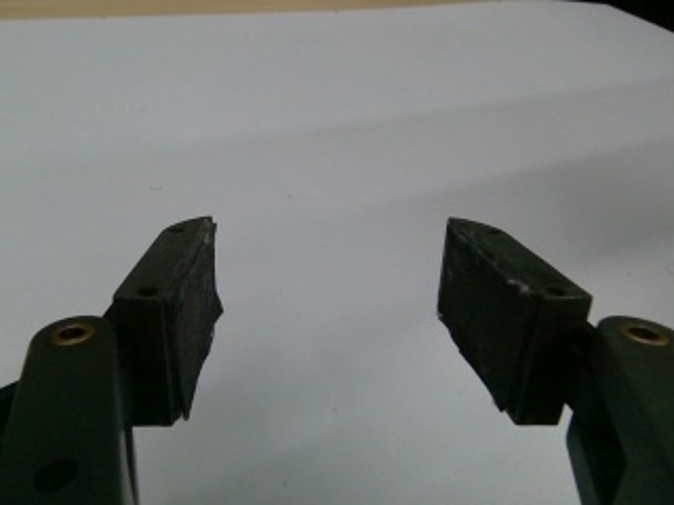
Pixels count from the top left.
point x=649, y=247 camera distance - 25 centimetres
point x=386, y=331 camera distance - 18 centimetres
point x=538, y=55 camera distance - 43 centimetres
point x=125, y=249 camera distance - 18 centimetres
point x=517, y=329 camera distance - 8 centimetres
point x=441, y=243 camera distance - 22 centimetres
